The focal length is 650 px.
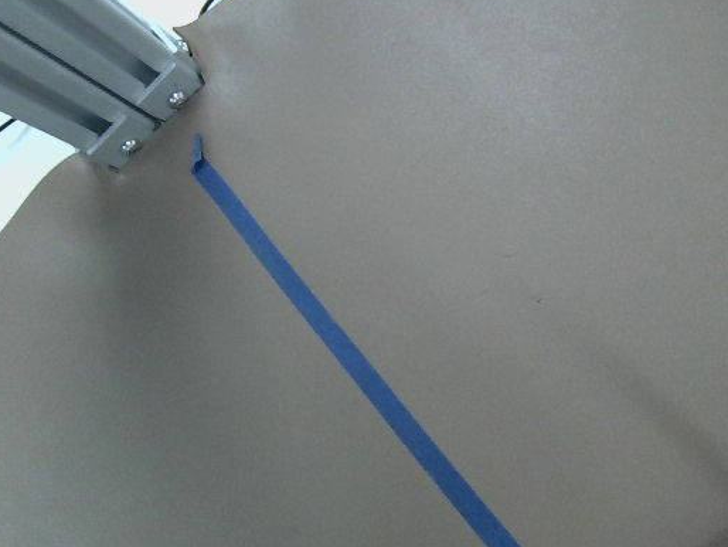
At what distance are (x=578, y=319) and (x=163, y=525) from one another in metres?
0.20

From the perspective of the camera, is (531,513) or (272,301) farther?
(272,301)

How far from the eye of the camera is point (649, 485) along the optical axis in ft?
0.75

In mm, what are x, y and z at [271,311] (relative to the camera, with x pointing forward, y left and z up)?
(291, 41, -17)

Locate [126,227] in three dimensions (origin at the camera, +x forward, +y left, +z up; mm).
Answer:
(324, 115, 22)

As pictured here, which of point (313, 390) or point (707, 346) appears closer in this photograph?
point (707, 346)

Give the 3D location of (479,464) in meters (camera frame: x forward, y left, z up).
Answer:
(0.248, -0.044, -0.073)

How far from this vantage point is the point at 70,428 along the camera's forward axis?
1.033 feet

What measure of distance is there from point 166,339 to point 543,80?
0.661ft

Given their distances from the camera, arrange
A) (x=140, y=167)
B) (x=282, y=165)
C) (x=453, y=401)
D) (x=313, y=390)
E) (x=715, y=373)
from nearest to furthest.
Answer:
(x=715, y=373)
(x=453, y=401)
(x=313, y=390)
(x=282, y=165)
(x=140, y=167)

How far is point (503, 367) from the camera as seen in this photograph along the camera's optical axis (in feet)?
0.83

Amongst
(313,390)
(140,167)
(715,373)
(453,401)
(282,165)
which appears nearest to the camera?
(715,373)

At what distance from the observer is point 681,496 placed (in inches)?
8.82

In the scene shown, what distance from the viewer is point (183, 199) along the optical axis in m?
0.32

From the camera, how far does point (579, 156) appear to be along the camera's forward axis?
256 millimetres

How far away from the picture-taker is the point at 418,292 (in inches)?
10.54

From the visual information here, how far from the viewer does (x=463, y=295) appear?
261 mm

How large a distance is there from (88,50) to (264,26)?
0.282 feet

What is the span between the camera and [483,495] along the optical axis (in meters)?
0.25

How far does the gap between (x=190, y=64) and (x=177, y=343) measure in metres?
0.13

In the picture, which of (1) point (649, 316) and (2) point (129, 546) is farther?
(2) point (129, 546)

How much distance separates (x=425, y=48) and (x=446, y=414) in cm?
15.8

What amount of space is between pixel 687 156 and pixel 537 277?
0.07 metres
